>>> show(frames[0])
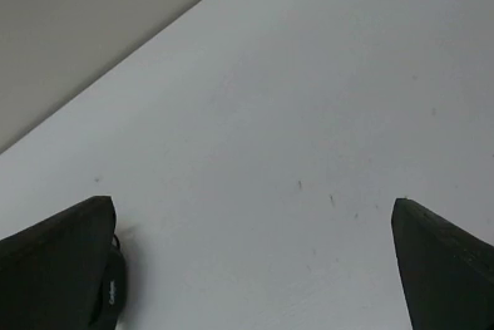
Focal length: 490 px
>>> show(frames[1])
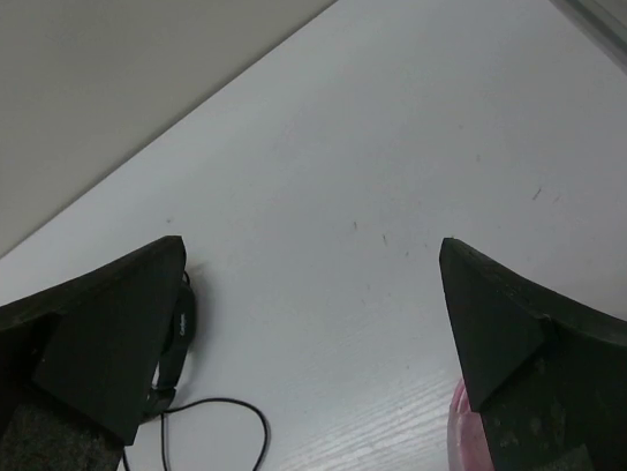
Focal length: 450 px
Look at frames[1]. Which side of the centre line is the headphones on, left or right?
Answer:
left
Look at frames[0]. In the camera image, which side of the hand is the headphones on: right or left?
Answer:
left
